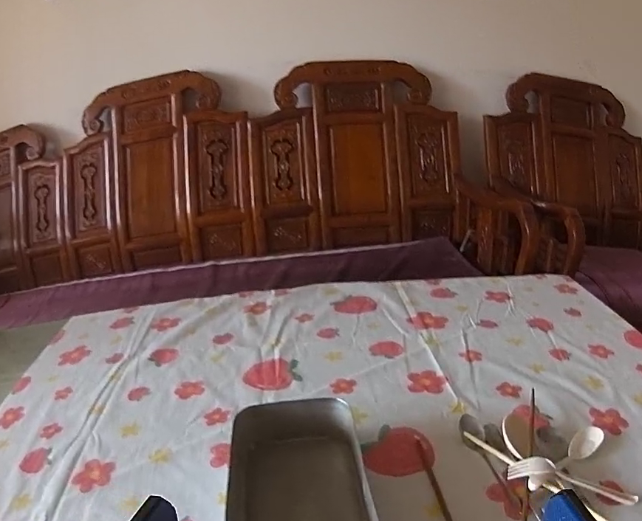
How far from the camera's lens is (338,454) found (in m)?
0.445

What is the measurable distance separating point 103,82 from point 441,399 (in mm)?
1594

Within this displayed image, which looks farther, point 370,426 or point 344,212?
point 344,212

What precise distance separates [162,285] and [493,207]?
3.177 ft

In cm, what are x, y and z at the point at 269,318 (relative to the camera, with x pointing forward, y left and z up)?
(77.7, 8.9, -9.8)

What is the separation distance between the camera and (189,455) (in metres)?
0.456

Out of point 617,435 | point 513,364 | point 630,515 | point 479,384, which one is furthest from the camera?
point 513,364

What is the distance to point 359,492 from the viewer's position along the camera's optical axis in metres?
0.390

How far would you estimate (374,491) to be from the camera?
0.391 metres

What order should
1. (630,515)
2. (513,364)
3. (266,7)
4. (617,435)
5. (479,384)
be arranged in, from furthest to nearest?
(266,7), (513,364), (479,384), (617,435), (630,515)

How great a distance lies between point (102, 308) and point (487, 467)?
1137mm

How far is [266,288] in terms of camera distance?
1218 mm

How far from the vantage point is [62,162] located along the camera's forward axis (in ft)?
4.874

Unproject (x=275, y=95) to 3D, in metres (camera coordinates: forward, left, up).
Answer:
(1.477, 0.158, 0.569)

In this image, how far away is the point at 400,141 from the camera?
148.9 centimetres

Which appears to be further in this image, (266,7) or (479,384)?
(266,7)

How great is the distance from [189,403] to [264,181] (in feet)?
3.436

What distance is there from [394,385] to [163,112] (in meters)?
1.310

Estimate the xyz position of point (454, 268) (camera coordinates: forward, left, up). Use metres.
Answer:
(1.263, -0.379, -0.016)

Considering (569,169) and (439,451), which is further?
(569,169)

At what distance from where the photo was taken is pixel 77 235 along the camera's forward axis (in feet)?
4.932

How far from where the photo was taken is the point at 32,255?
4.936ft

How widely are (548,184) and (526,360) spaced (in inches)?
44.37
